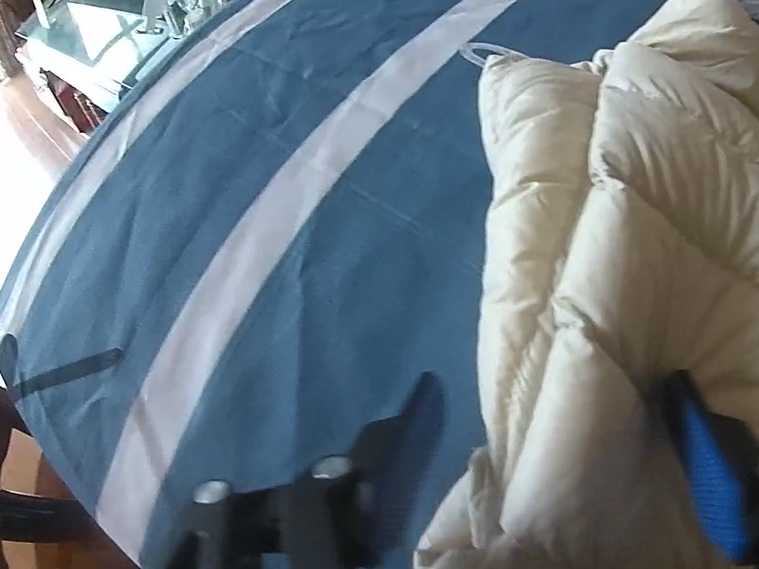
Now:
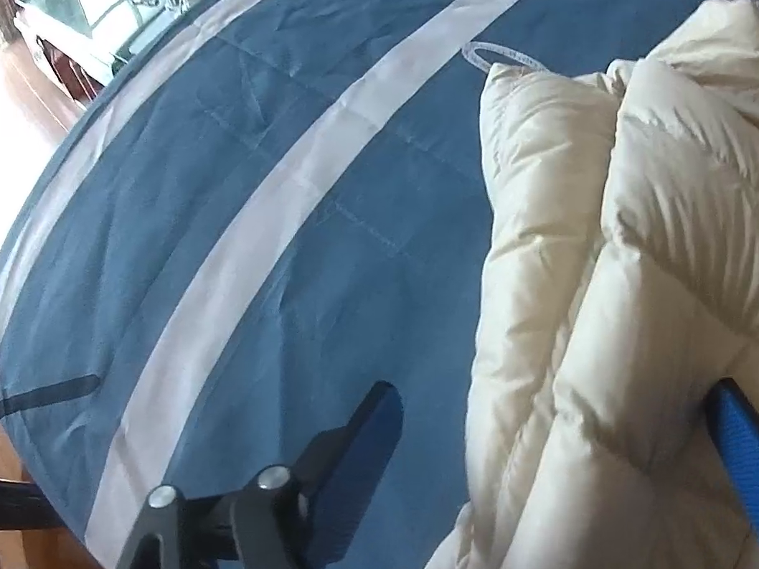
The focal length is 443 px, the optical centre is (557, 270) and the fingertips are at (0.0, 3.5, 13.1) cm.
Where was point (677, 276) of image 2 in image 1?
[660, 211]
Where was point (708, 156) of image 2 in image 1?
[683, 112]
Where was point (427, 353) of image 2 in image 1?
[438, 309]
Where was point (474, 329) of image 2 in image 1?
[481, 272]
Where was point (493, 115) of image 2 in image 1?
[490, 95]
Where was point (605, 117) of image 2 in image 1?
[590, 92]
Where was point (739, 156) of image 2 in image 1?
[713, 116]
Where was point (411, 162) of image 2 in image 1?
[417, 146]
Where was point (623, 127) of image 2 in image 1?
[605, 93]
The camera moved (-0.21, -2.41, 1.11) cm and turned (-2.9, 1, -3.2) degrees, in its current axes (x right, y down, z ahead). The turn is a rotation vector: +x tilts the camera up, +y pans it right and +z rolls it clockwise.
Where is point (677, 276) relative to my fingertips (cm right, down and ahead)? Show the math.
Match in image 1: (660, 211)
Lens distortion: small
Without the rotation = (660, 211) rotated by (2.9, -1, 3.2) degrees = (656, 194)
Shift in y = 194 − 276 = -82 px
Pixels from centre = 194 − 270 = -76 px
Depth = (focal length × move down − pixels from centre × move ahead) ÷ shift = (443 × (-2.41) − (-76) × 1.11) ÷ (-82) = (-1067.63 − (-84.36)) ÷ (-82) = -983.27 ÷ (-82) = 12.0 cm
Right of the camera ≈ 3.4 cm
Down from the camera ≈ 0.2 cm
Offset = (right, down, depth) − fingertips = (3.4, 0.2, 12.0) − (0.0, 3.5, 13.1) = (3.4, -3.3, -1.1) cm
Would closing now pinch that exact spot? no
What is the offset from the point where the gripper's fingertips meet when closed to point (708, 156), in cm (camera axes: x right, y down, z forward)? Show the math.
Match in image 1: (683, 112)
Lens distortion: too large to triangulate
Estimated depth ≈ 13.9 cm
Right of the camera ≈ 5.1 cm
Down from the camera ≈ -3.8 cm
Offset = (right, down, depth) − fingertips = (5.1, -3.8, 13.9) − (0.0, 3.5, 13.1) = (5.1, -7.3, 0.8) cm
Would closing now pinch that exact spot? no
